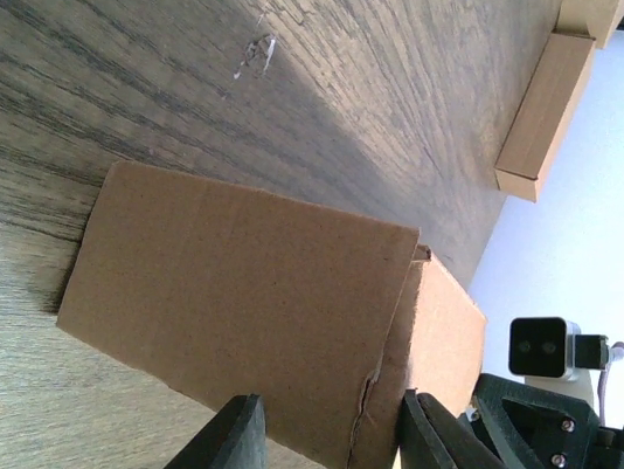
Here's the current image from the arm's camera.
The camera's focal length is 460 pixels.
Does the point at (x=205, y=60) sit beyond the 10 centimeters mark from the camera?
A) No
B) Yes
B
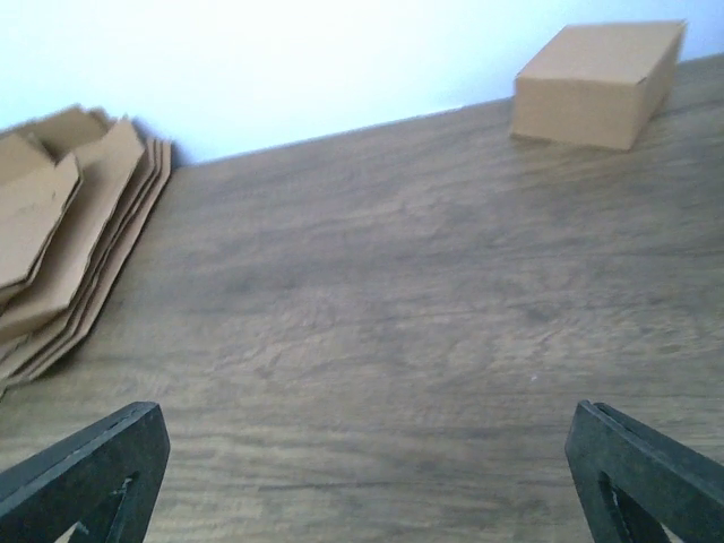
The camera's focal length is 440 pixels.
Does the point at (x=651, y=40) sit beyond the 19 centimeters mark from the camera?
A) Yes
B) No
A
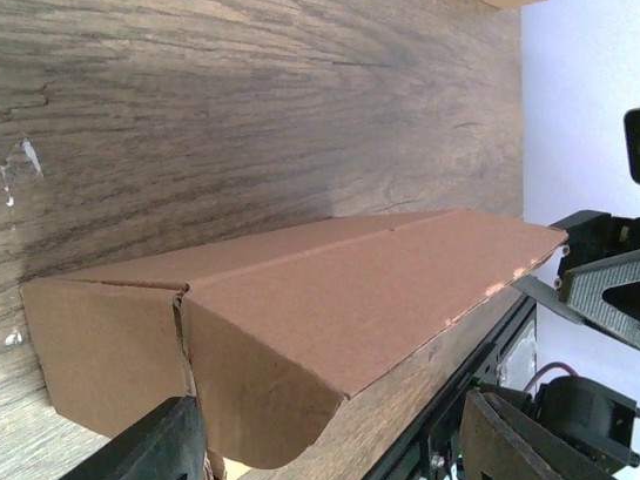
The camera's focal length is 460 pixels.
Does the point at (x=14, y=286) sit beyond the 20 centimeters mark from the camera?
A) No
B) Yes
A
